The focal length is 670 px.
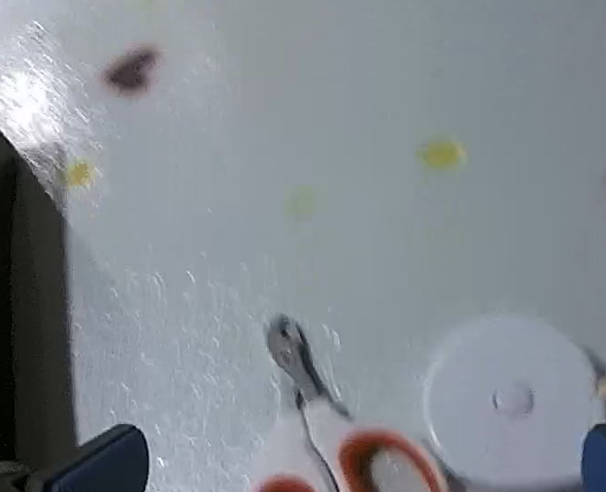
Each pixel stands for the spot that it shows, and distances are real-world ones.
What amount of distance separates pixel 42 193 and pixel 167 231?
0.072 meters

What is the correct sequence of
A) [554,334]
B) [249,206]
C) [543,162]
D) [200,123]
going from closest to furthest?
1. [554,334]
2. [543,162]
3. [249,206]
4. [200,123]

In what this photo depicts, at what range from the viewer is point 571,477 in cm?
15.9

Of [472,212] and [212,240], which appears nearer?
[472,212]

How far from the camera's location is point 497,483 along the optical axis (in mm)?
163

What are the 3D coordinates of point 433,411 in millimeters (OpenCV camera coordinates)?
(35, 45, 178)

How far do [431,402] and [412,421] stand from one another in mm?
16

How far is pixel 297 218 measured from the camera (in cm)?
23.9

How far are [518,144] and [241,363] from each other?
12.4 centimetres

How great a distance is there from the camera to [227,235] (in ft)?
0.797

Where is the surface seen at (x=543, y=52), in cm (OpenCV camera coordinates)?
(9.5, -7.9, 25.1)

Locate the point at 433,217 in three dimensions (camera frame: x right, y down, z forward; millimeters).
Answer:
(44, -10, 225)

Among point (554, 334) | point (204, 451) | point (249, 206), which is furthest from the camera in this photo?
point (249, 206)

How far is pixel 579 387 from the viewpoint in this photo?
0.169 meters

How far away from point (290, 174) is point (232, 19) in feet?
0.336

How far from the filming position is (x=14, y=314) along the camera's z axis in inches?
9.90

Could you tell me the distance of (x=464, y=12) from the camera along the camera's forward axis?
0.894ft

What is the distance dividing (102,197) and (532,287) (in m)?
0.171

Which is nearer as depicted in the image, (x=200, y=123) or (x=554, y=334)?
(x=554, y=334)

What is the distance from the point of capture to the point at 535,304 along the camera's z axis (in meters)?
0.201

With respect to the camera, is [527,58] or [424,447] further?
[527,58]

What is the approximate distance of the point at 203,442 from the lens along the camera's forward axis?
20.6cm

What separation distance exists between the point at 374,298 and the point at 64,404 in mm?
115
